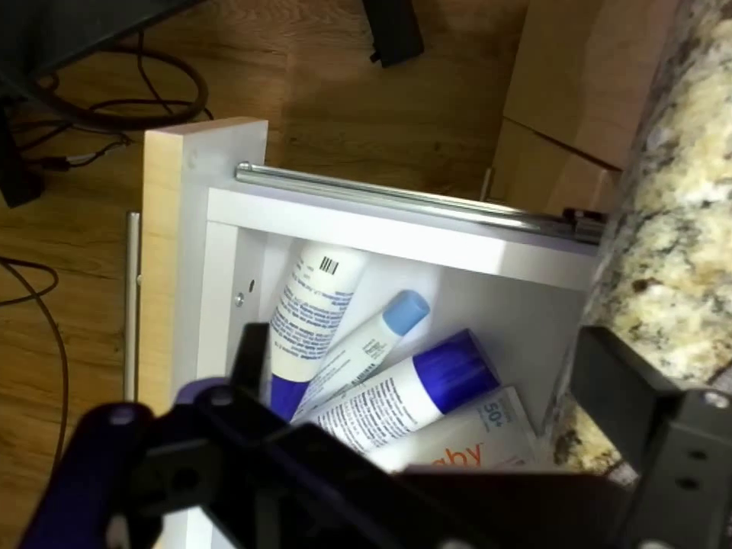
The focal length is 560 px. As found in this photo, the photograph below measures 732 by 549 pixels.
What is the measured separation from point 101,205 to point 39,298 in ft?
0.853

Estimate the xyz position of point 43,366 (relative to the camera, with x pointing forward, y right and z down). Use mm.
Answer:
(1233, -741, 212)

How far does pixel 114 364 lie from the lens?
3.869ft

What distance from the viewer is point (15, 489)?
1374mm

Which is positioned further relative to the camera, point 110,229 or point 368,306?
point 110,229

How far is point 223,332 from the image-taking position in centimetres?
28.0

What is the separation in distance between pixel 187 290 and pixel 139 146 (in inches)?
34.71

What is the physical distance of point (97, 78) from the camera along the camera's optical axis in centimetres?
99.8

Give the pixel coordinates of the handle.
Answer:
(132, 305)

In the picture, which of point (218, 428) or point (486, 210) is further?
point (486, 210)

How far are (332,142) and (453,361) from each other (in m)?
0.735

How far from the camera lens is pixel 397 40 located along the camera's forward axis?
89.3 centimetres

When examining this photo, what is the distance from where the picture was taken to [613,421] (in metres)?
0.145

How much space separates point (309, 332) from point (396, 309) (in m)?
0.053

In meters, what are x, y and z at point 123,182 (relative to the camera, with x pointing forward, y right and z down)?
(1.051, -0.470, -0.178)

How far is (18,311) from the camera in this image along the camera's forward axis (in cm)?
119.2

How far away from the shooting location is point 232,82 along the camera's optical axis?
97.7cm

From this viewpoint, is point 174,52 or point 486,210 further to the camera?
point 174,52
